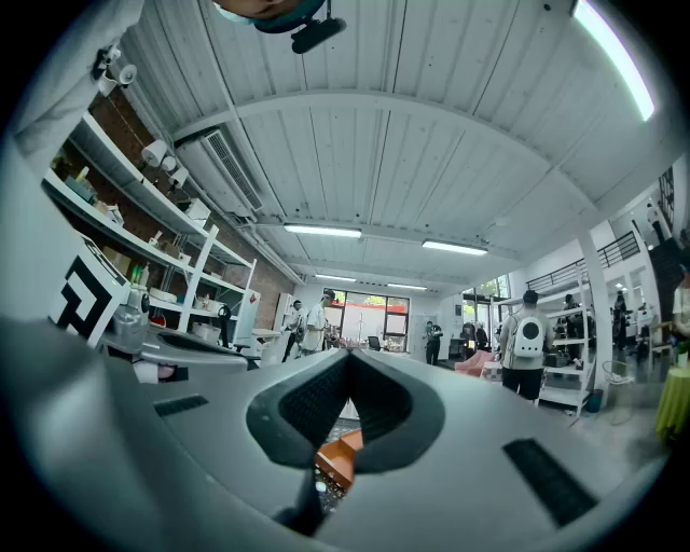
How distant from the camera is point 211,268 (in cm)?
215.9

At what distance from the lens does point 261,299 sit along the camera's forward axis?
375.0cm

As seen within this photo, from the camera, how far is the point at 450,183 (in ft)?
5.48

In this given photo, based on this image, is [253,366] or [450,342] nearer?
[253,366]

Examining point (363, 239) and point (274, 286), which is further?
point (274, 286)

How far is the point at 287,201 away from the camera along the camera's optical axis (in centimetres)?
243.0

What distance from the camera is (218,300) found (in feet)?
7.40

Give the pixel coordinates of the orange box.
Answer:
(339, 454)

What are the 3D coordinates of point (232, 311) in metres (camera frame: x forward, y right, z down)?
(2.232, -1.926, 0.641)

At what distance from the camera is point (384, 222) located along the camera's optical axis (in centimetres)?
265.3

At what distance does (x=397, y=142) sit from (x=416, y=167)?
0.37 meters

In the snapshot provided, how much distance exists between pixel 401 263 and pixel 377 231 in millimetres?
1706

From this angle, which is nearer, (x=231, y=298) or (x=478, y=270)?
(x=231, y=298)

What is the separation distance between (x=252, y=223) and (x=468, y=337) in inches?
297.47

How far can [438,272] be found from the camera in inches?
167.59

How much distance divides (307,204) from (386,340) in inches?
187.81

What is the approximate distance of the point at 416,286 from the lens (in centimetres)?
475.1

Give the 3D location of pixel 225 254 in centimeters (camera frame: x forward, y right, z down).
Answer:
(199.0, -181.6, -23.3)
